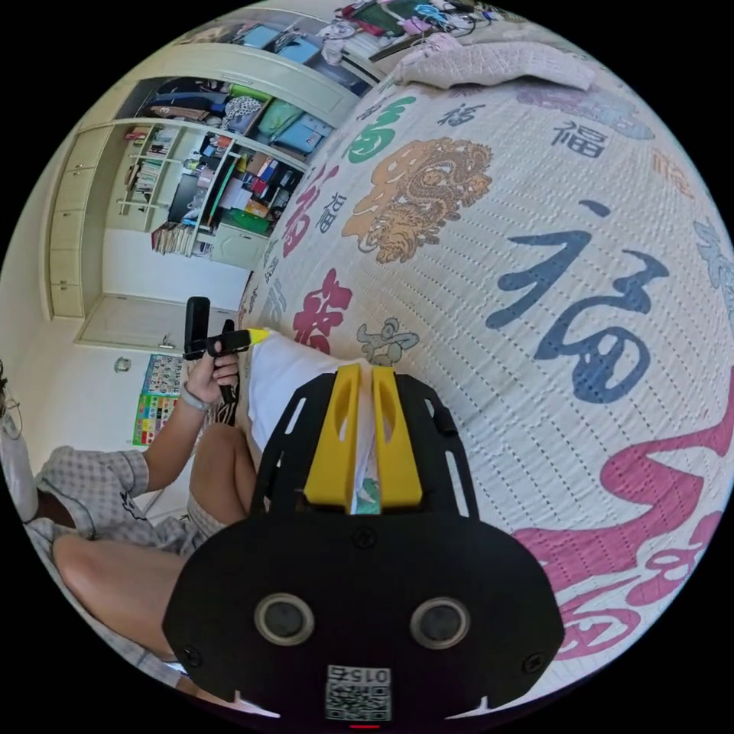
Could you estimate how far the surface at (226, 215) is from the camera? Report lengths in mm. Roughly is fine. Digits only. 1436
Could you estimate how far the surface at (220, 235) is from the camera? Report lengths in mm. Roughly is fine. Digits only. 1432
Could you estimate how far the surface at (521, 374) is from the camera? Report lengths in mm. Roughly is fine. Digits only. 98
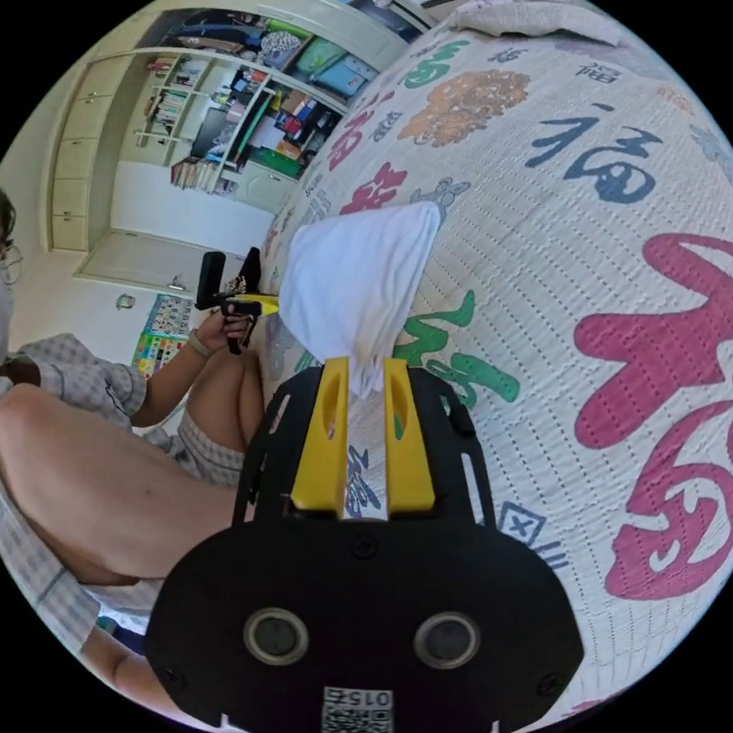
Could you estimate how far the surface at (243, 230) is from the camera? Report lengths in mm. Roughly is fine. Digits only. 2358
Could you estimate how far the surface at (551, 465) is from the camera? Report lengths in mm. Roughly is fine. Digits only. 96
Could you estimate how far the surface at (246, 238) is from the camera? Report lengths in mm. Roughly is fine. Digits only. 2474
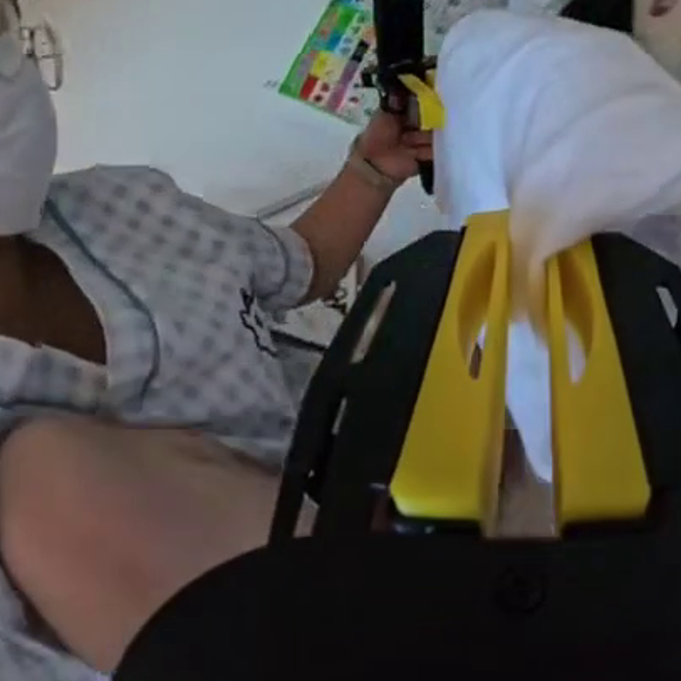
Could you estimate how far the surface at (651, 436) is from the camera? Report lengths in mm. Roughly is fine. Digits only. 60
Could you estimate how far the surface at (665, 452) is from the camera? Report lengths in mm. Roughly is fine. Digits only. 57
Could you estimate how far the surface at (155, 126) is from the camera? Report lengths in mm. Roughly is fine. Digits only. 1741
